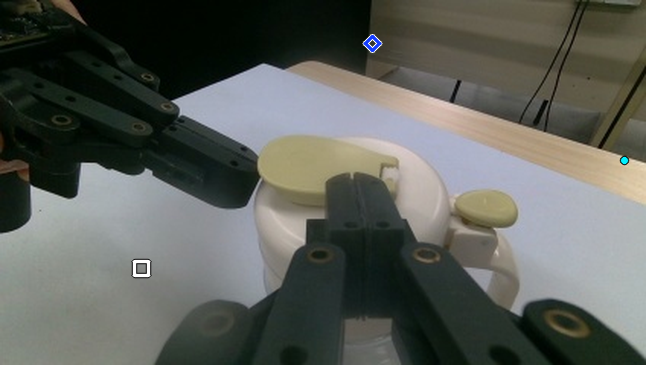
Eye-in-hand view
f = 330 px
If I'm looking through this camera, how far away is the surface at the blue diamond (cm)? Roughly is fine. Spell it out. One hundred sixty-five centimetres
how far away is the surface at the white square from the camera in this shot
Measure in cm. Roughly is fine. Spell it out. Twenty-five centimetres
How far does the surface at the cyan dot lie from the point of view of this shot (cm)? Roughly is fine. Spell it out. Thirty-four centimetres
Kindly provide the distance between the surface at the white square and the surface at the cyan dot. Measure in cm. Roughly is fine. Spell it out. Forty-seven centimetres
